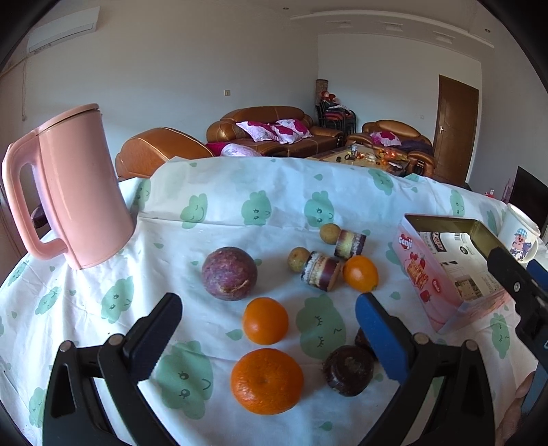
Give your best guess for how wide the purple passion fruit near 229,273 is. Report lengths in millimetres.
49 millimetres
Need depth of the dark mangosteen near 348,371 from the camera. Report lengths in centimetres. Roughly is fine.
11 centimetres
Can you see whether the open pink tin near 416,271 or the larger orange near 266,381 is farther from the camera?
the open pink tin
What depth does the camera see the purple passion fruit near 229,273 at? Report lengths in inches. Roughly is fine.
7 inches
